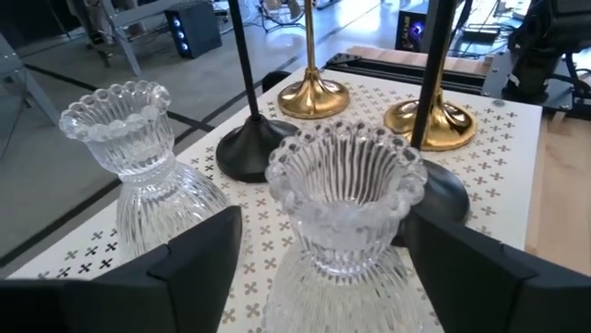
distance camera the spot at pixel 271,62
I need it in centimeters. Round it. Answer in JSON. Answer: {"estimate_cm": 315}
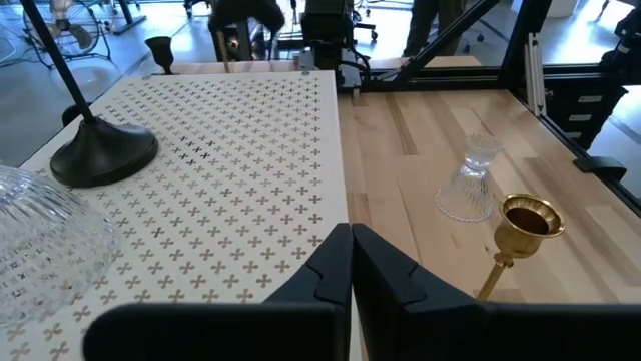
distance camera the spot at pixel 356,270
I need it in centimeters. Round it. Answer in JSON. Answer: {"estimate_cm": 9}
